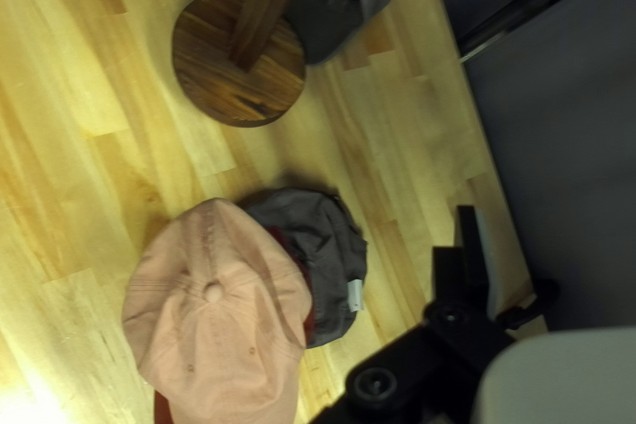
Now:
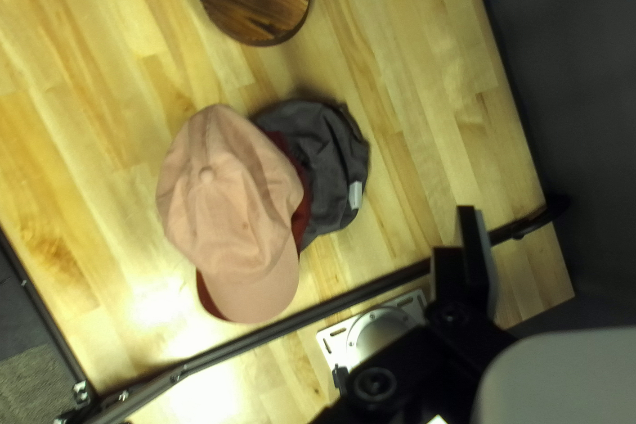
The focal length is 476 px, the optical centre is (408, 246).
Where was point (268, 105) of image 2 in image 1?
[252, 193]
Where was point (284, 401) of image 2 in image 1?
out of view
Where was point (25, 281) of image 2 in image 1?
out of view
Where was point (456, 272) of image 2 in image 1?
on the gripper
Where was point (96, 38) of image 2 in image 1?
[31, 112]
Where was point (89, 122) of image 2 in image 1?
[16, 216]
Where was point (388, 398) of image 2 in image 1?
on the gripper
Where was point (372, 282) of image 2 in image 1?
hidden
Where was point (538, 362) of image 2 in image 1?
on the gripper
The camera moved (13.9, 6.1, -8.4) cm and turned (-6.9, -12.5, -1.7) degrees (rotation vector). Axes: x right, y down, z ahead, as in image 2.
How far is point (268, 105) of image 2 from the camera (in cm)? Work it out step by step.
Same point in image 1: (252, 193)
Lens distortion: small
With the camera's turn undone = (252, 193) rotated by (6.9, 12.5, 1.7) degrees = (361, 134)
Shift in x = 361 - 268 = 93 px
Pixels from centre = 361 - 408 = -47 px
Depth = (focal length × move right - pixels from centre × move ahead) / shift = (476 × 13.9 - (-47) × (-8.4)) / 93 = (6616.4 - 394.8) / 93 = 6221.6 / 93 = 66.9 cm
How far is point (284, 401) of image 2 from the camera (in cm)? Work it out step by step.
Same point in image 1: out of view, so can't triangulate
Depth ≈ 71.3 cm
